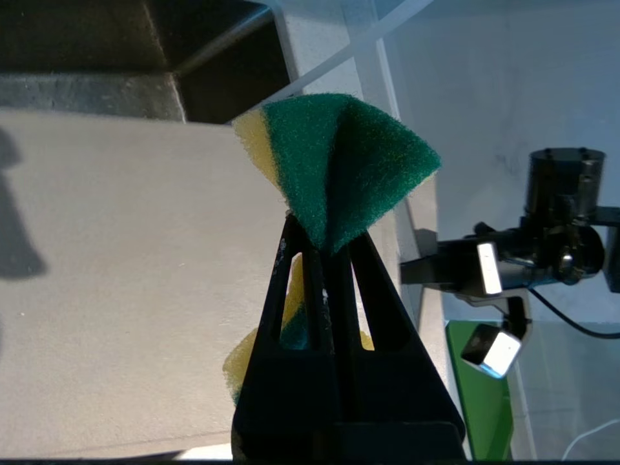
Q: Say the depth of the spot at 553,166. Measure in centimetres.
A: 38.7
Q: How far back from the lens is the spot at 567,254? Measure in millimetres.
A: 379
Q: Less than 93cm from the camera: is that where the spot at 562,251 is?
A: yes
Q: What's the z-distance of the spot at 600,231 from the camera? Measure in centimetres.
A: 38.7
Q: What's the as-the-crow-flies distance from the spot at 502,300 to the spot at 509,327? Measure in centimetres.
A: 3.2
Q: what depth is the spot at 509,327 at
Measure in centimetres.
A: 39.9
